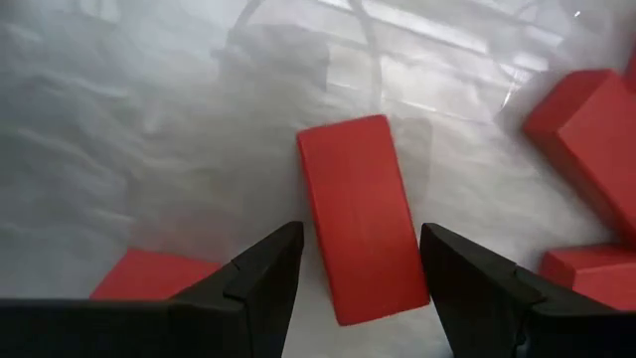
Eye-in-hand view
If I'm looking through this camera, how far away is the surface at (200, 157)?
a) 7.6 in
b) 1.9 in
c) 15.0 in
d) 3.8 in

d

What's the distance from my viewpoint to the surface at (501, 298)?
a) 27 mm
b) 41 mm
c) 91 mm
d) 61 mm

d

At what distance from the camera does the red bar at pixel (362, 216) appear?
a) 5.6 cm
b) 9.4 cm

b

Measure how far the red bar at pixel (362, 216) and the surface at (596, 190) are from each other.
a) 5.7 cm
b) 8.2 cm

b

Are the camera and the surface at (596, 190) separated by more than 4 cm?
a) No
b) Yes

b

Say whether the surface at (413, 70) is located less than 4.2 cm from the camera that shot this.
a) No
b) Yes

a

